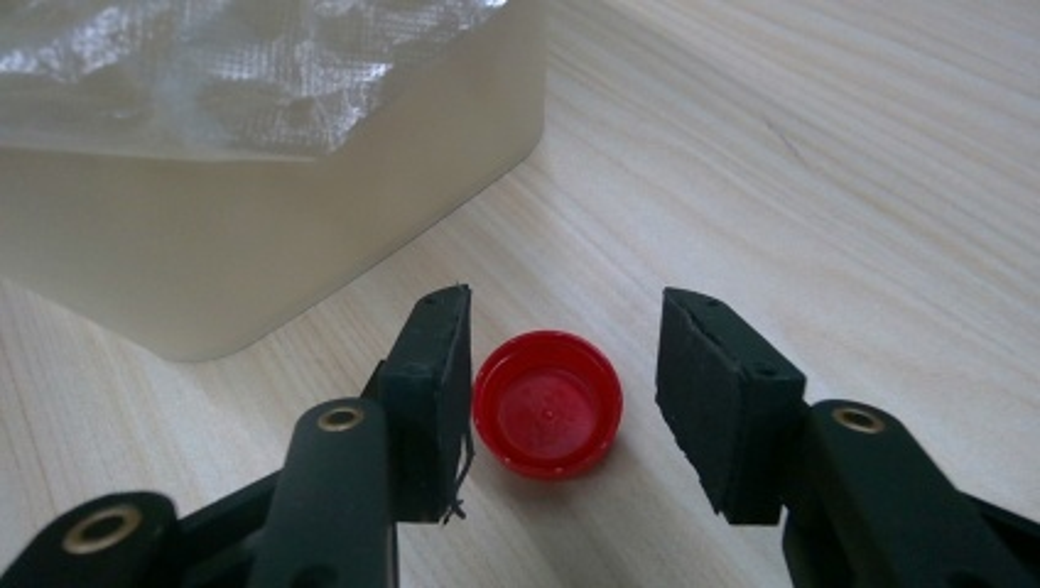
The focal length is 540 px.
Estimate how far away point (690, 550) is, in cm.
11.0
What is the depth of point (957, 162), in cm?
15.8
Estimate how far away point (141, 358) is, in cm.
14.1
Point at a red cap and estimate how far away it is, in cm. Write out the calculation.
Location: (548, 388)
Edges: (548, 331), (548, 478)
Size in pixels = 478 - 331 = 147 px
Physical size ~ 3.2 cm
Depth = focal length * physical size / size in pixels = 540 * 3.2 / 147 = 11.8 cm
